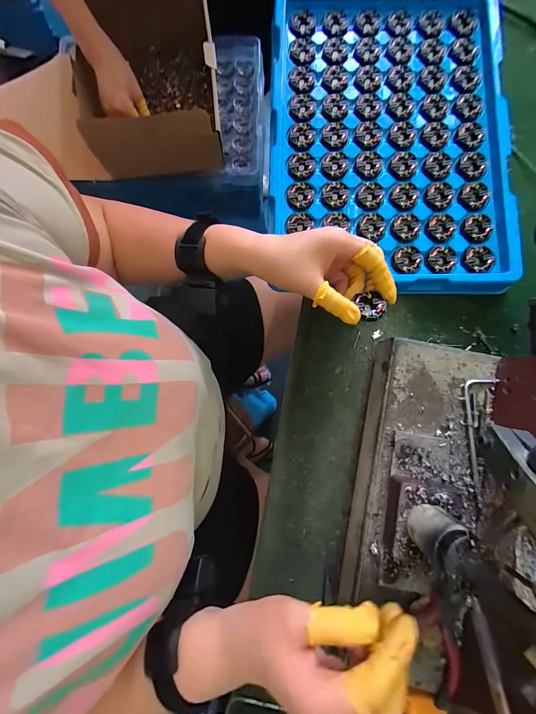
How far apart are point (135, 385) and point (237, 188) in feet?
1.560

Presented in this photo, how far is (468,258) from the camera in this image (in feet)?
1.070

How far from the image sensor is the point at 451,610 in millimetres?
251

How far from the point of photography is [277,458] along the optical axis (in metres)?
0.326

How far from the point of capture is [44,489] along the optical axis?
0.558ft

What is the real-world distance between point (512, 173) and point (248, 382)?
694mm

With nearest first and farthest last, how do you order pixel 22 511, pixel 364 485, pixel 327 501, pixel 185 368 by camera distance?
pixel 22 511, pixel 185 368, pixel 364 485, pixel 327 501

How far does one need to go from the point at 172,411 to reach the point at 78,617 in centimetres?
13.3

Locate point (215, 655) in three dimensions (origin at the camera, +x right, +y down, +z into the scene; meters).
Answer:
(-0.042, 0.239, 0.244)

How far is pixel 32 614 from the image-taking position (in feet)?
0.536

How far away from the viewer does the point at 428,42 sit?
350mm

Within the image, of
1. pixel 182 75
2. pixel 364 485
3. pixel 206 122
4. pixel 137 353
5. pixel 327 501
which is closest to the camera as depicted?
pixel 137 353

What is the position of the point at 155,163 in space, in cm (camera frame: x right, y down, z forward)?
(-18.6, -32.2, 45.8)

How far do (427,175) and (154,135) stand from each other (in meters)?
0.378

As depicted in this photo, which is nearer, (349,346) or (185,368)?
(185,368)

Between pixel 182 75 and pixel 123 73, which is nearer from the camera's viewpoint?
pixel 123 73

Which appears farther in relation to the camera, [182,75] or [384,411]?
[182,75]

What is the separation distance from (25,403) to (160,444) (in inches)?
3.84

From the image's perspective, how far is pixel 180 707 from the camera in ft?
0.812

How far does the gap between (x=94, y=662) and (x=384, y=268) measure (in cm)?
35.2

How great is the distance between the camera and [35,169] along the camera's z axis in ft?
0.736

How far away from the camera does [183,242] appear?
0.957ft

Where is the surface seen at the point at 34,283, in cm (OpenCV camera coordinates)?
(-14.6, -4.6, 17.5)
